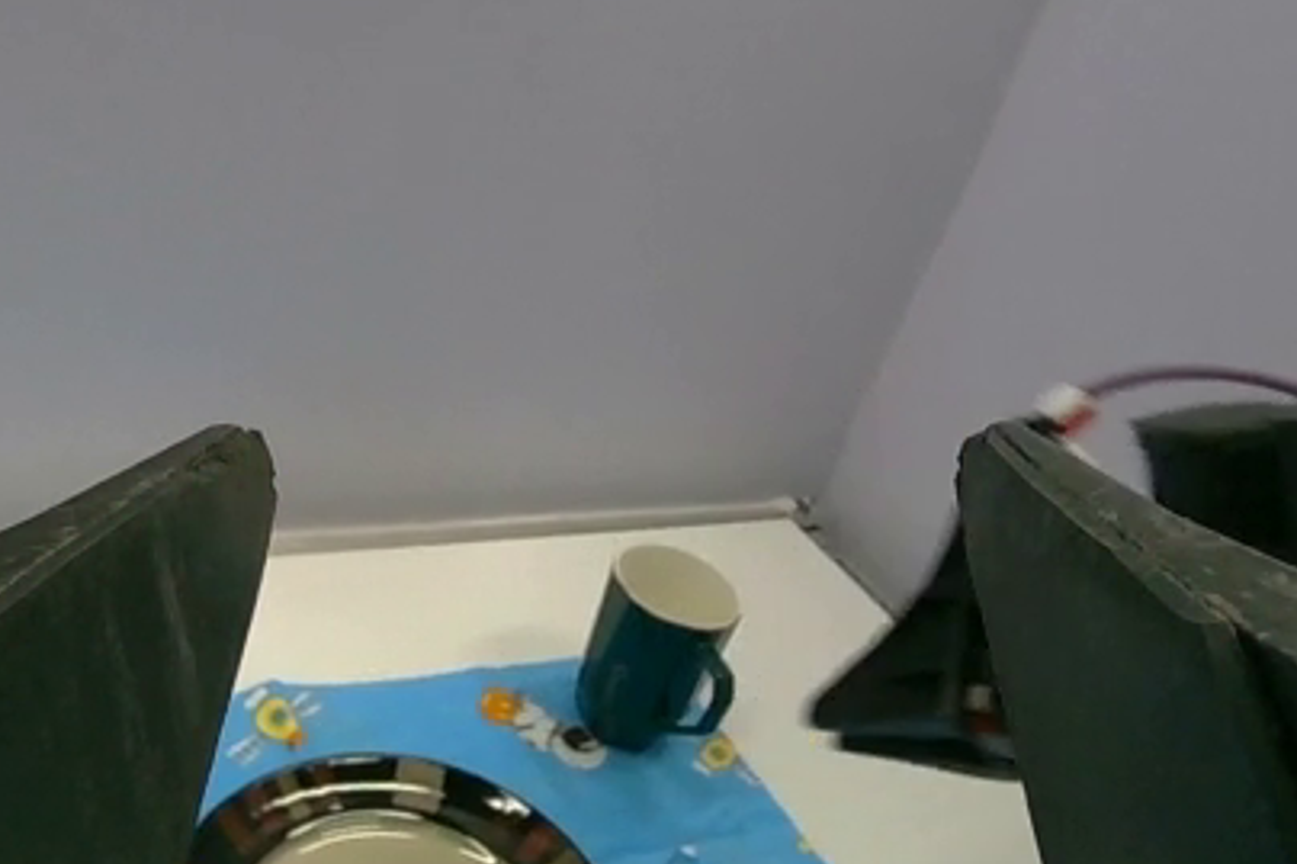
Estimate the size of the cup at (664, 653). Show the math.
True size ≈ 12.3 cm
Endpoints: (637, 750), (692, 556)
Size in pixels = √((692 - 637)² + (750 - 556)²) = 202 px
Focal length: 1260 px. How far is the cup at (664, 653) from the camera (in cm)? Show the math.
Depth = focal length · true size / size in pixels = 1260 · 12.3 / 202 = 76.7 cm
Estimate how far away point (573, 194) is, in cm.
86.0
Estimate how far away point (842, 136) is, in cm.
96.9
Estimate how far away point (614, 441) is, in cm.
100.8
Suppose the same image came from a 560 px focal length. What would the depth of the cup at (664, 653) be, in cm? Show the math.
Depth = focal length · true size / size in pixels = 560 · 12.3 / 202 = 34.1 cm
